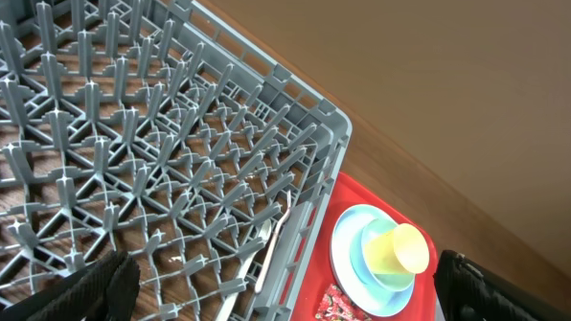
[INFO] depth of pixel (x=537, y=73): 52.1 centimeters
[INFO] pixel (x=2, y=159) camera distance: 35.0 centimeters
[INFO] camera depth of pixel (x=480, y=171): 70.8 centimeters
